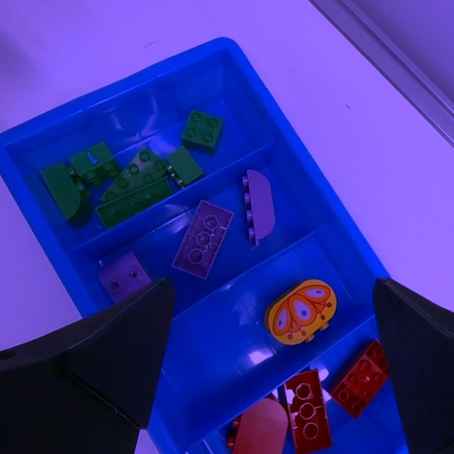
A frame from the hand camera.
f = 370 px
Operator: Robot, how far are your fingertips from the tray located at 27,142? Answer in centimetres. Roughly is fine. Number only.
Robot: 23
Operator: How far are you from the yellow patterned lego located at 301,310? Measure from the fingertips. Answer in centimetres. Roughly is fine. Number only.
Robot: 17
